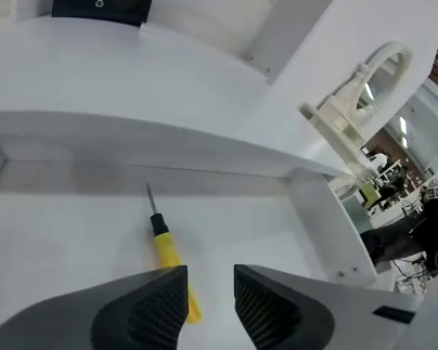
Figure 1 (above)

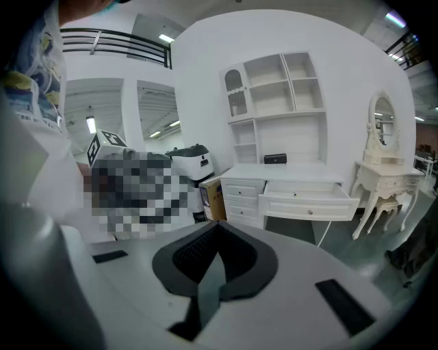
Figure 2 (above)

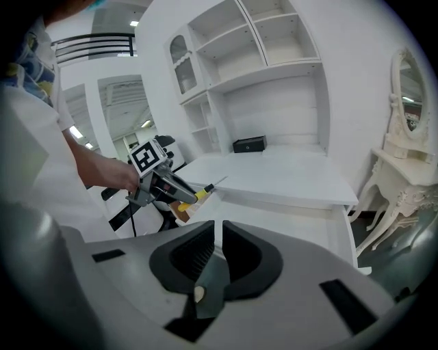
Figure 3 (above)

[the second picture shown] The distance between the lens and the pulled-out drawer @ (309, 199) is 0.428 m.
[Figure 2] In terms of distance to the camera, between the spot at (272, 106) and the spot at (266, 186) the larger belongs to the spot at (272, 106).
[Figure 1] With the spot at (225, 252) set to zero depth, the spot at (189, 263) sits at -0.030 m.
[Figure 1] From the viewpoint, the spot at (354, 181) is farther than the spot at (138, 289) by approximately 0.926 m.
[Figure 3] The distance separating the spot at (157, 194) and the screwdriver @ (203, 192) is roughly 0.122 m.
